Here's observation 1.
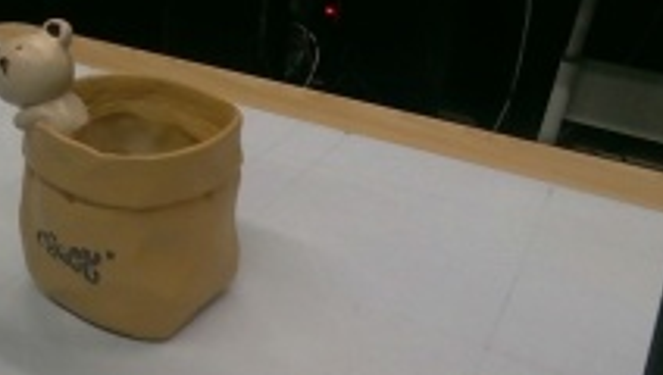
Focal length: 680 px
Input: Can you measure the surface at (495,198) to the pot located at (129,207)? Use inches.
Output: 8.4 in
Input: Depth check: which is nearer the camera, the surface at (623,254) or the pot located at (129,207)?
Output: the pot located at (129,207)
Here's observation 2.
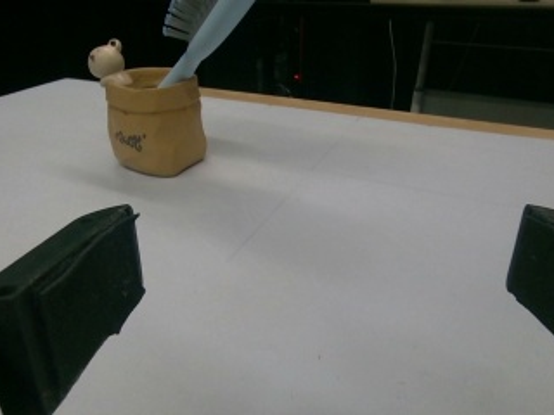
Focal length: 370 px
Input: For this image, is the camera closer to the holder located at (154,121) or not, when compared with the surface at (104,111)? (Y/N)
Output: Y
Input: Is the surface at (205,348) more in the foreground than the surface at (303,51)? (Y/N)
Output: Y
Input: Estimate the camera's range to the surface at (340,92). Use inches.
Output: 69.9 in
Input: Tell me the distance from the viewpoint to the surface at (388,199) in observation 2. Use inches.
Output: 11.3 in
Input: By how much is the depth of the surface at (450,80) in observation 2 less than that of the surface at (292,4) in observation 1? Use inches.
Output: 12.3 in
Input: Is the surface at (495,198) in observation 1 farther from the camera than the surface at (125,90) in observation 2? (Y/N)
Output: Y
